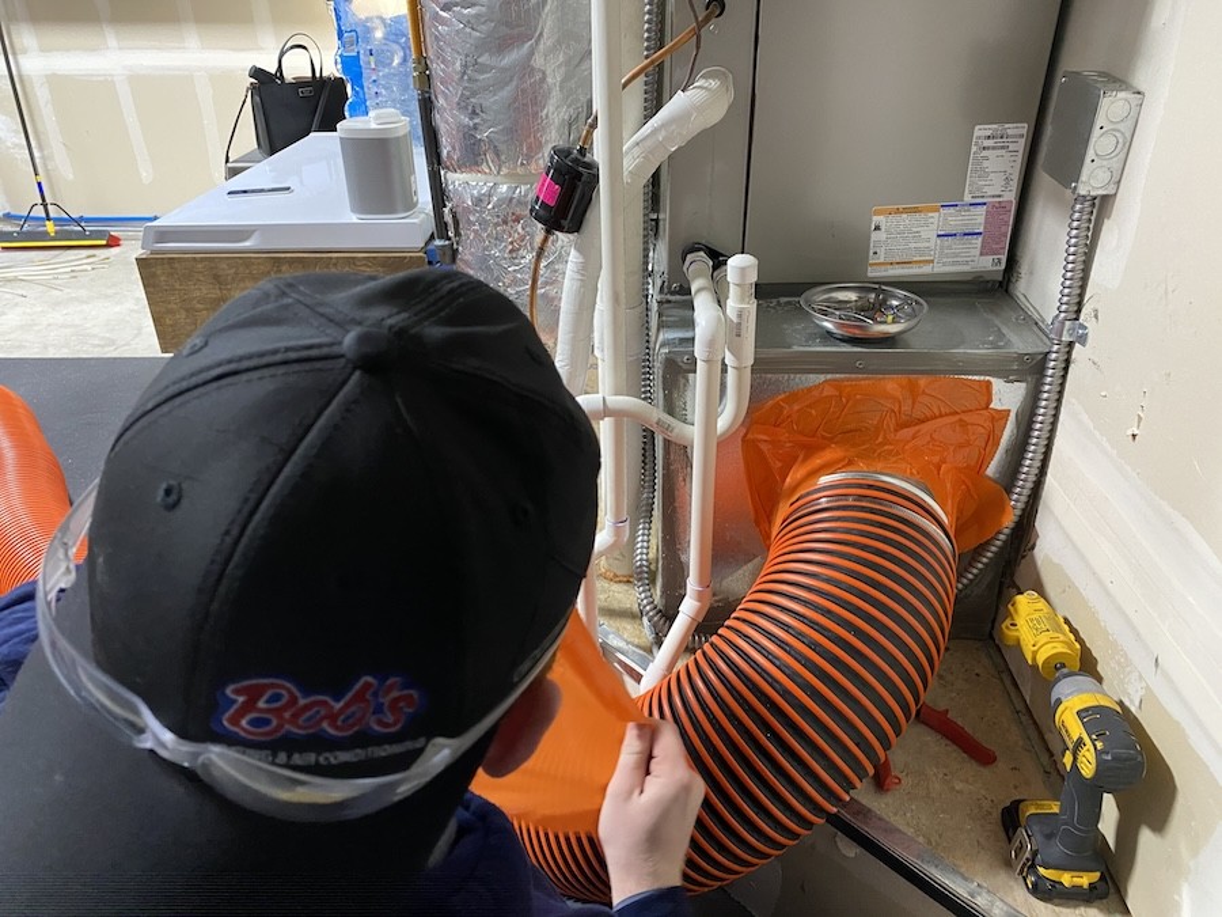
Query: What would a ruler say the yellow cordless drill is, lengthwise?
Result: It's about 0.259 meters long.
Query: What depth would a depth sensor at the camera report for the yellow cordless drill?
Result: Roughly 0.922 meters.
